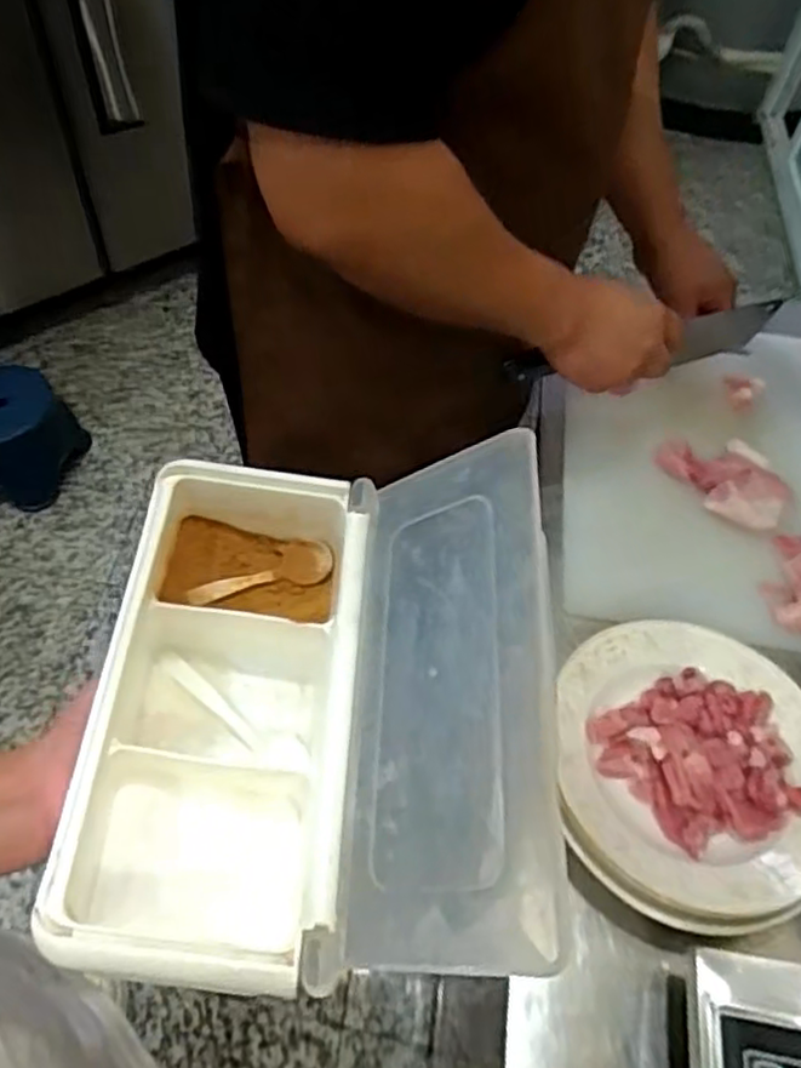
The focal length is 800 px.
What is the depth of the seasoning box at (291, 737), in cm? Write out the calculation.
Endpoints: (291, 474), (291, 999)
Actual span ≈ 24.4 cm
Apparent span = 999 - 474 = 525 px
Depth = focal length · actual span / apparent span = 800 · 24.4 / 525 = 37.2 cm
